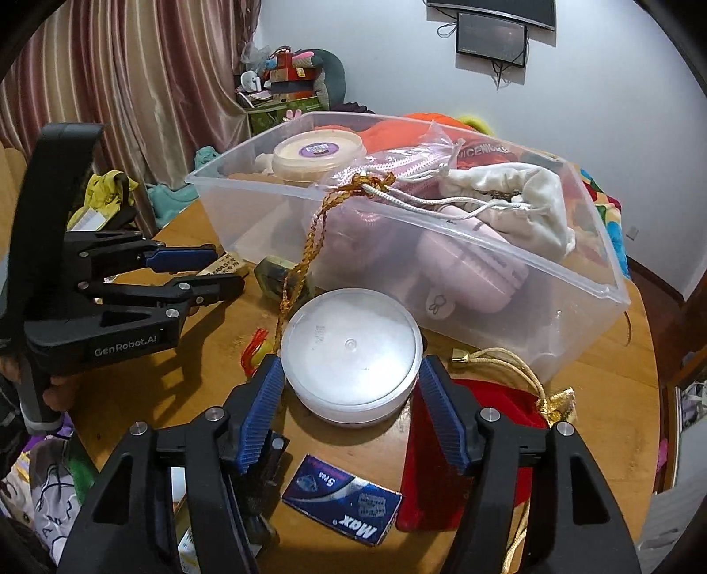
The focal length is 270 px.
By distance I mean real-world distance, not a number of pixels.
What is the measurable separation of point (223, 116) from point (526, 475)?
2063 mm

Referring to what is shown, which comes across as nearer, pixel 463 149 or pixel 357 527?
pixel 357 527

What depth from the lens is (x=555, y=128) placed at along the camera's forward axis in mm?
1009

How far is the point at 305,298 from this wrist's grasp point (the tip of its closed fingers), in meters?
0.055

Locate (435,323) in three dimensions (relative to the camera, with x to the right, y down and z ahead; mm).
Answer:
(49, 17, 147)

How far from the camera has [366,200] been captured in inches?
4.31

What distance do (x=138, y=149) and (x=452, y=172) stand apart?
177.8cm

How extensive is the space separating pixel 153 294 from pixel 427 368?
0.436 feet

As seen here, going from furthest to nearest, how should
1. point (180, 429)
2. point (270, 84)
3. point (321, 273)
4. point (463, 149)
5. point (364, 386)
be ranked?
point (270, 84)
point (463, 149)
point (321, 273)
point (364, 386)
point (180, 429)

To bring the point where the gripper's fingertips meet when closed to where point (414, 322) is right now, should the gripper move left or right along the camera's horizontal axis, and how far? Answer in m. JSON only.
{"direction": "right", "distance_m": 0.028}

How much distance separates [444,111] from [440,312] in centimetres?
172.3

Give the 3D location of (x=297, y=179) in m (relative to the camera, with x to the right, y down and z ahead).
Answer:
(-0.032, -0.073, 0.163)

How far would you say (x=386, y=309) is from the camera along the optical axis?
12.2 centimetres

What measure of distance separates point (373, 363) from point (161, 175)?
1.907 meters

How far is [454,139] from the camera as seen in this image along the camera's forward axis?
191 millimetres

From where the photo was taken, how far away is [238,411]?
0.076 meters

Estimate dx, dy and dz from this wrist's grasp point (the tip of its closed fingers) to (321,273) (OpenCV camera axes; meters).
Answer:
(-0.017, -0.048, 0.035)

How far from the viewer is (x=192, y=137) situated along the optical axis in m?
1.416

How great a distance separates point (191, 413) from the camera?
12.6 centimetres

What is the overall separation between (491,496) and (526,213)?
11.9 centimetres

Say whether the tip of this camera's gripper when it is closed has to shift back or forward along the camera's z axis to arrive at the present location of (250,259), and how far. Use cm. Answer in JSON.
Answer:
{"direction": "forward", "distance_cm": 6.6}

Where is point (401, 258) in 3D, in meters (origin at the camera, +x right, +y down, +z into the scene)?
(0.024, -0.016, 0.121)

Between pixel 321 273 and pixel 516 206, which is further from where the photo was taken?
pixel 321 273

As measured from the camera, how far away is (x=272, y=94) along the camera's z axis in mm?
1398

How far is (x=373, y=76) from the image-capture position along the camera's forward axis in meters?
1.353

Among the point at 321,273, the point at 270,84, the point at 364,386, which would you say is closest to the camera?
the point at 364,386

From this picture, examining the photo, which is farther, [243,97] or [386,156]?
[243,97]
